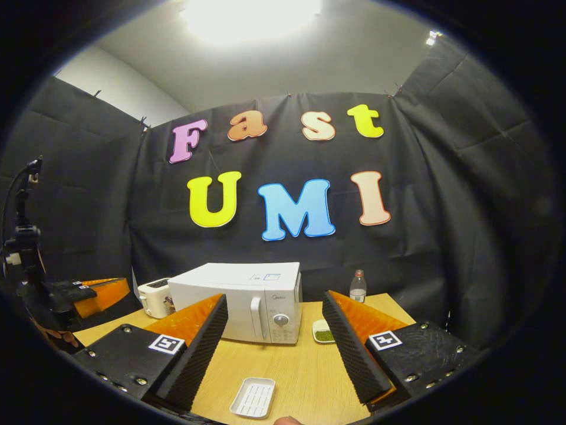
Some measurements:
Measured from the camera, is the spot at pixel (385, 304) farther than the spot at pixel (344, 162)? Yes or no?
no
Is the spot at pixel (191, 287) at less than 30 centimetres from the camera? Yes or no?
no
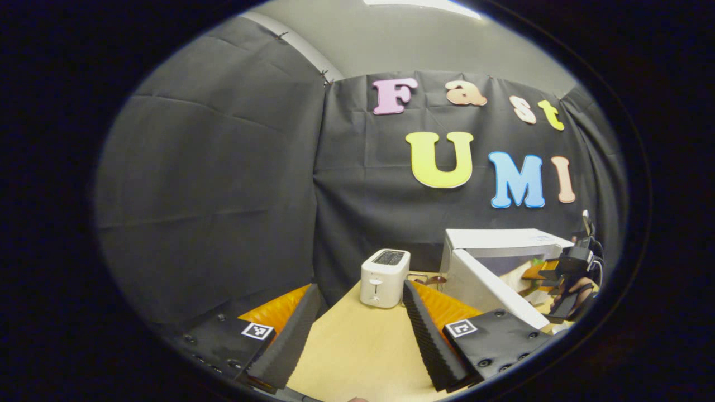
Measured from the camera, is the spot at pixel (365, 245) farther than the spot at pixel (491, 287)? Yes or no?
yes
Is the spot at pixel (232, 268) at less than 20 centimetres from the camera? Yes or no?
no
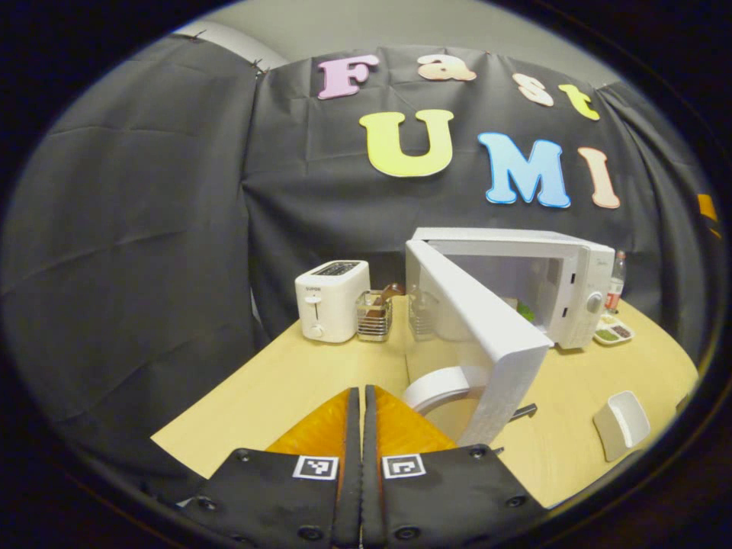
Measured from the camera, is the spot at pixel (532, 337) farther than the spot at pixel (323, 146)? Yes or no?
no
Is the spot at pixel (428, 165) at less than 60 centimetres from the camera? Yes or no?
no
